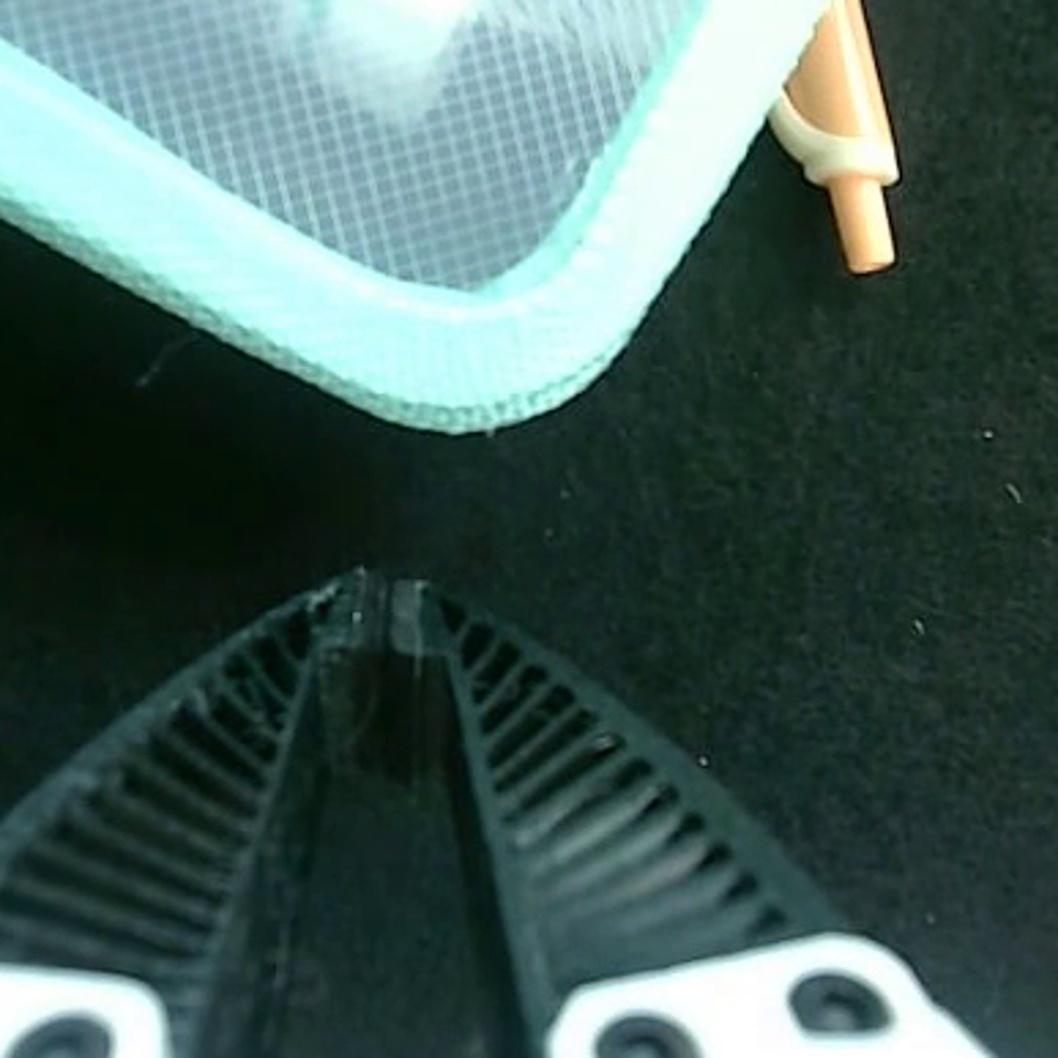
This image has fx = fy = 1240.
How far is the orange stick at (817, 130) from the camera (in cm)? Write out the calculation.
Real span ~ 1.4 cm
Endpoints: (777, 140), (886, 115)
Apparent span = sqrt((886 - 777)**2 + (140 - 115)**2) = 112 px
Distance from the camera = focal length * real span / apparent span = 1240 * 1.4 / 112 = 15.5 cm
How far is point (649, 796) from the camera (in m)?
0.10
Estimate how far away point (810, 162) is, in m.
0.16
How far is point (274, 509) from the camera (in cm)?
15.9
